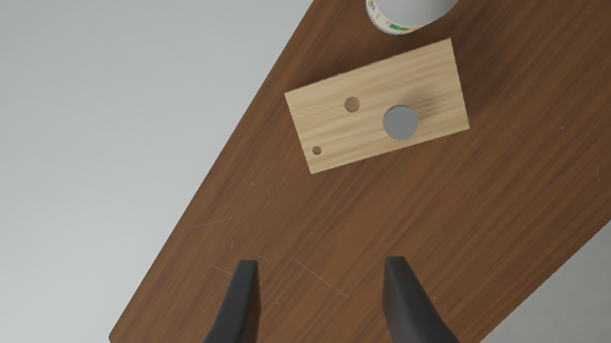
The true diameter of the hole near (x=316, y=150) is 0.3 inches.
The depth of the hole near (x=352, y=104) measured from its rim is 0.3 inches.
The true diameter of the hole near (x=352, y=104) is 0.4 inches.
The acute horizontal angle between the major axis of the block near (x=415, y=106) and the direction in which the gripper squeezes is 17°.
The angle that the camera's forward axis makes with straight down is 17°.
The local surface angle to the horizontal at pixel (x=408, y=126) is 0°.
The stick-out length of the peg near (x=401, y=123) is 0.4 inches.
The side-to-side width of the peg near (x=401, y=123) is 0.9 inches.
